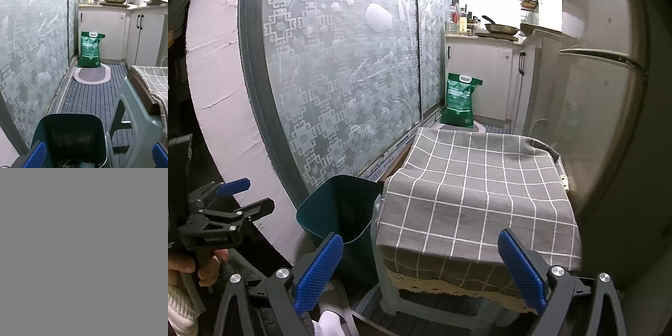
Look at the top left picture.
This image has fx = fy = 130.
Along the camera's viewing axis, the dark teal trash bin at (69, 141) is 510mm out.
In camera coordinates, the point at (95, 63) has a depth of 1515mm.
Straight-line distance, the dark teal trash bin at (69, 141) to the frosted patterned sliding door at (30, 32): 464mm.
